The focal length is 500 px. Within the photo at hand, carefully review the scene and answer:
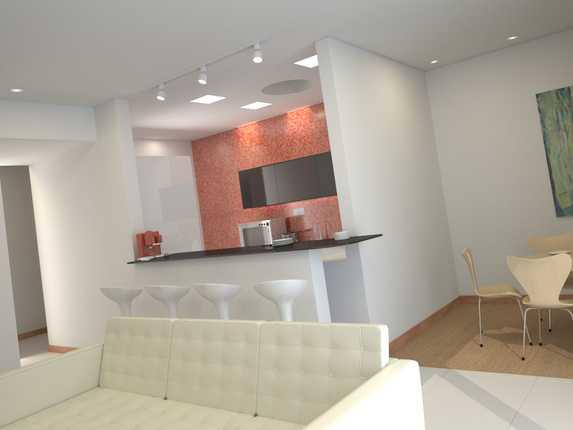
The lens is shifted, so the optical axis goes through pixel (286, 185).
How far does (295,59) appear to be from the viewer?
5.48 meters

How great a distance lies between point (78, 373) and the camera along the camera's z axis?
3583mm

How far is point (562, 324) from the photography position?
5.11m

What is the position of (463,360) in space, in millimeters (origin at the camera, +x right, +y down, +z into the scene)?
(1586, 1573, 4451)

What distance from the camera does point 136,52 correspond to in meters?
4.61

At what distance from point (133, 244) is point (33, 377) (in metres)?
2.66

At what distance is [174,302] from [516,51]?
502 centimetres

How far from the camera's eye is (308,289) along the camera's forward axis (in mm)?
4380

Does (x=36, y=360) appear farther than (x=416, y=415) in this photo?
Yes

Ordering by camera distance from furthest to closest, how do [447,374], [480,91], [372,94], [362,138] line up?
[480,91] → [372,94] → [362,138] → [447,374]

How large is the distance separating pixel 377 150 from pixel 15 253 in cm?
679

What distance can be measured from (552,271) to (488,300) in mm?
2581

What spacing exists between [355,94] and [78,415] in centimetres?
375

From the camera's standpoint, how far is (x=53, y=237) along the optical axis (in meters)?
7.05

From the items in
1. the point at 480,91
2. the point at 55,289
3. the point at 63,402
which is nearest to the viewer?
the point at 63,402

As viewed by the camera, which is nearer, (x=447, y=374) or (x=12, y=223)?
(x=447, y=374)

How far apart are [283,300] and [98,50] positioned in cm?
273

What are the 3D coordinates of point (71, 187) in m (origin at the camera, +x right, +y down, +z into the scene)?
(-2.90, 0.02, 6.69)

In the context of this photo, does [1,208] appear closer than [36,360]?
Yes

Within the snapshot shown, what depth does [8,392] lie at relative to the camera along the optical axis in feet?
10.5

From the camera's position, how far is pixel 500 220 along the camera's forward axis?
634 cm

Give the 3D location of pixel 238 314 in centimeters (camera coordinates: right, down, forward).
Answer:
(-48, 128, 492)

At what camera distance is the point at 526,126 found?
610 centimetres
